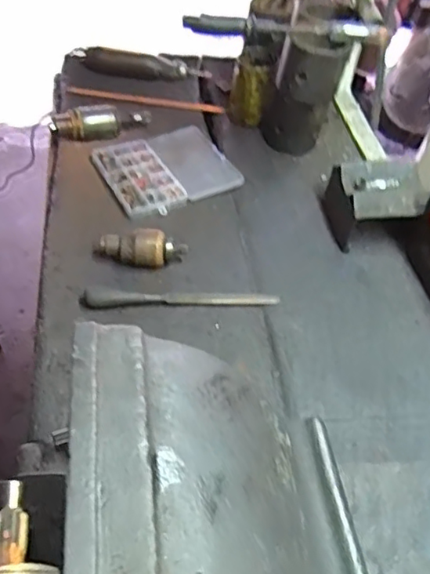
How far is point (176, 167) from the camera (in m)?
0.936
